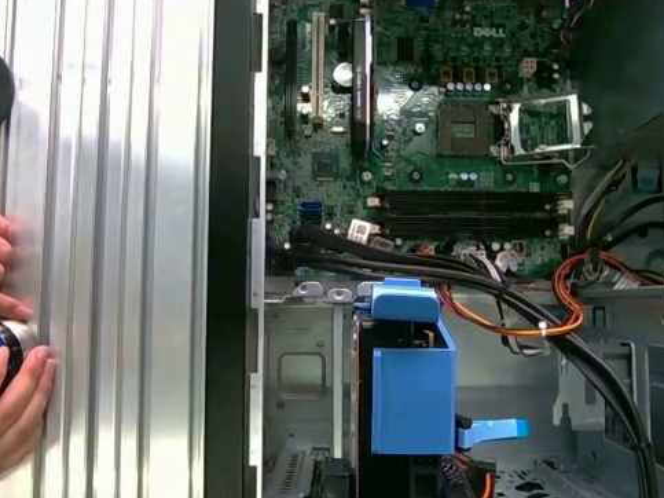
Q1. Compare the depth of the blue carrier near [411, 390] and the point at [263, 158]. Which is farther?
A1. the point at [263, 158]

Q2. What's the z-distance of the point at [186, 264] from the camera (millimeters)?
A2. 440 mm

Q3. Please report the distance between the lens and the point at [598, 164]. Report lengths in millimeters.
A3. 431 mm

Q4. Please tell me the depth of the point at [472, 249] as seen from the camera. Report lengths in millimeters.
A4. 404 mm

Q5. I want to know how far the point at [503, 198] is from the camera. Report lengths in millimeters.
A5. 423 mm

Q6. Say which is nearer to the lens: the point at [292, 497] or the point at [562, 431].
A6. the point at [292, 497]

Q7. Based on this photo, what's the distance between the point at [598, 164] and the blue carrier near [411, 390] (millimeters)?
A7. 378 mm

